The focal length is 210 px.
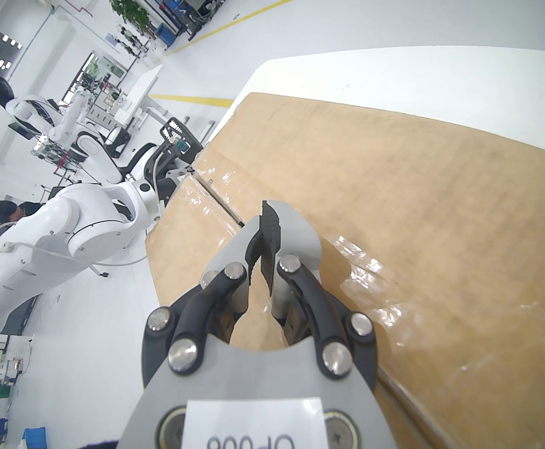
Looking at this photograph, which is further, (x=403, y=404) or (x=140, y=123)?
(x=140, y=123)

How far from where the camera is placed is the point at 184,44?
13.420ft

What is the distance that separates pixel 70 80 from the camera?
15.571 feet

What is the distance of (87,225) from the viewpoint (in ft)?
0.842

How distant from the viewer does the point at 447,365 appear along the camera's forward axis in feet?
0.215

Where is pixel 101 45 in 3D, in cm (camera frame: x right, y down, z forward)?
(-421.1, -456.2, 484.3)

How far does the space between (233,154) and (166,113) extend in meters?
1.964

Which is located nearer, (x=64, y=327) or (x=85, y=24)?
(x=64, y=327)

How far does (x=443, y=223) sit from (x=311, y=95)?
42.5 cm

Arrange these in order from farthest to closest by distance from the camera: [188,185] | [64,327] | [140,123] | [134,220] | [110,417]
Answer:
[140,123]
[64,327]
[110,417]
[134,220]
[188,185]

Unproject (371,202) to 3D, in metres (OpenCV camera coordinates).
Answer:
(0.057, -0.009, 0.106)

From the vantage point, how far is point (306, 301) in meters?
0.072

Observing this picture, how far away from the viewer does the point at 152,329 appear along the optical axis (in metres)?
0.066

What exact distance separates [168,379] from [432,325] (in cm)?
9.2

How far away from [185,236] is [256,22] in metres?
3.245

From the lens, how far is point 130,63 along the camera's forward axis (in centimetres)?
525.0

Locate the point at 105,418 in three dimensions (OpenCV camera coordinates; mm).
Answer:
(-1243, 1577, 1464)

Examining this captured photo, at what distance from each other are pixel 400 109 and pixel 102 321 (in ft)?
8.962

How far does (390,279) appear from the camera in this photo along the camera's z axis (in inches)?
3.44

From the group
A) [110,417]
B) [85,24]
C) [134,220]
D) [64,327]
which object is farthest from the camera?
[85,24]

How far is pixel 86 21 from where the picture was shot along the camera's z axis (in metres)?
4.406

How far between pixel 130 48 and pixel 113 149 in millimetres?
3590
